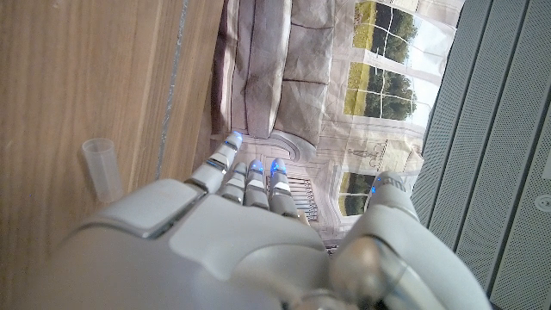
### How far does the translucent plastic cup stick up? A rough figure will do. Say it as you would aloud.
Two centimetres

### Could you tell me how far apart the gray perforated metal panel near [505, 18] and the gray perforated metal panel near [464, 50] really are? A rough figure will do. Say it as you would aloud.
Twenty-one centimetres

